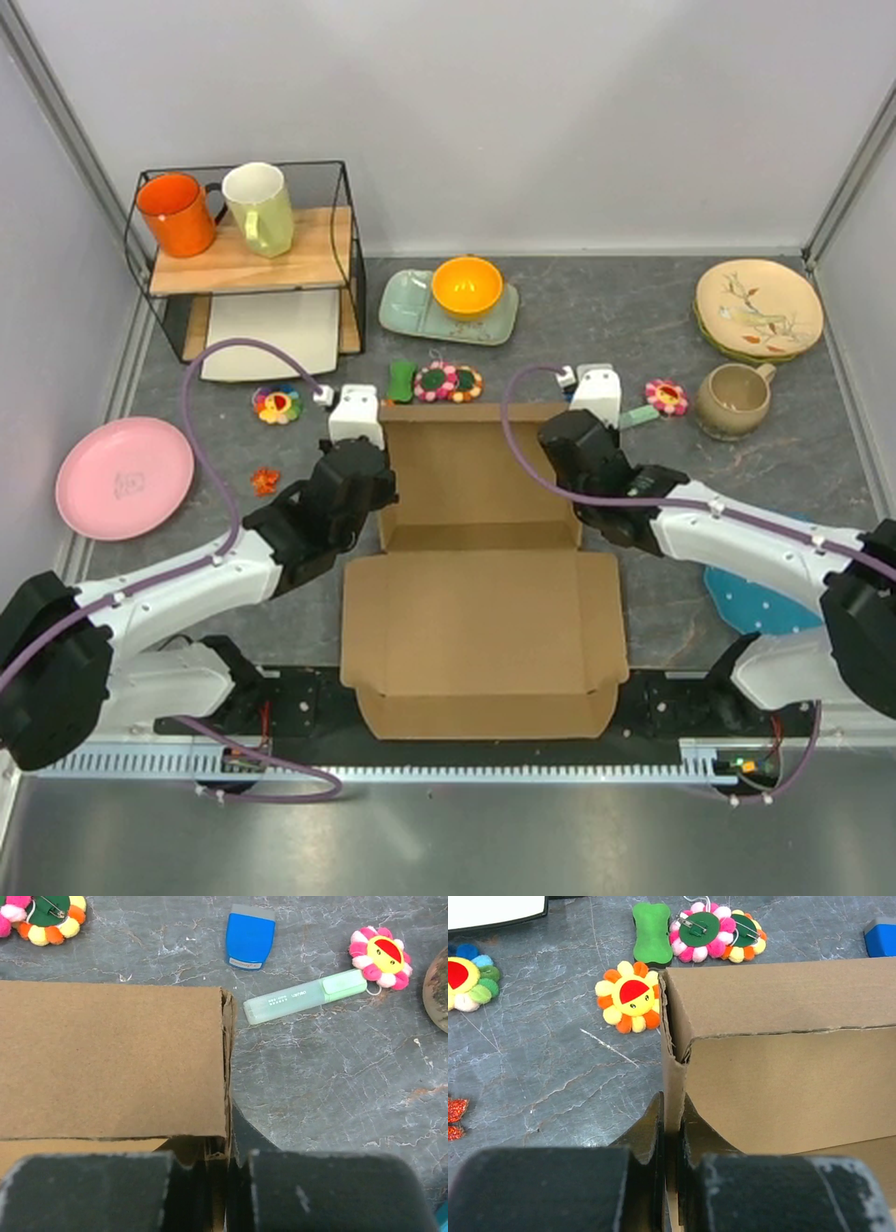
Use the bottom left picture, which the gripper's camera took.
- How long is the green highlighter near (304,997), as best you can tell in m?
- roughly 0.113 metres
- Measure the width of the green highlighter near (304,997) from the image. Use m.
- roughly 0.023 metres
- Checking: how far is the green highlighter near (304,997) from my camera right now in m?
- roughly 0.245 metres
